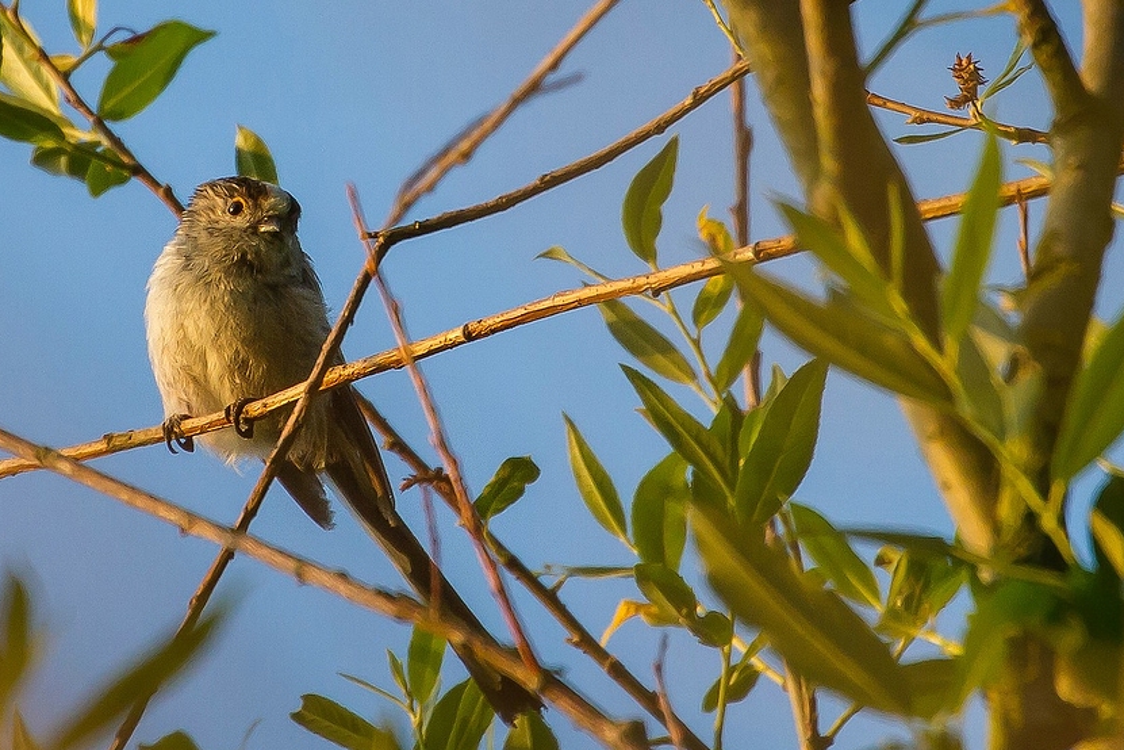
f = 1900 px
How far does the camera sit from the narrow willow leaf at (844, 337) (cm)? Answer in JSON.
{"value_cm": 33.3}
